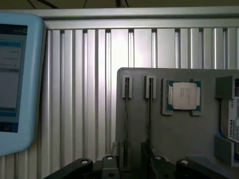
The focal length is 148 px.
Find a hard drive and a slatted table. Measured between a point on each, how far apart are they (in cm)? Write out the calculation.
Hard drive: at (231, 124), depth ≈ 20.7 cm
Slatted table: at (85, 96), depth ≈ 25.5 cm
Offset in the image plane ≈ 22.1 cm
Depth offset = 25.5 − 20.7 = 4.8 cm
Straight-line distance = √(offset in the image plane² + depth offset²) = √(22.1² + 4.8²) = 22.6 cm
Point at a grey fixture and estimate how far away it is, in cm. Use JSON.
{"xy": [179, 148], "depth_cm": 23.9}
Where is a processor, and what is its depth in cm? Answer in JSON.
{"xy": [184, 95], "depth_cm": 22.7}
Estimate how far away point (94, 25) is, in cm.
25.4
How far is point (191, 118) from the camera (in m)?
0.24
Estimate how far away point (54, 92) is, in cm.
25.5
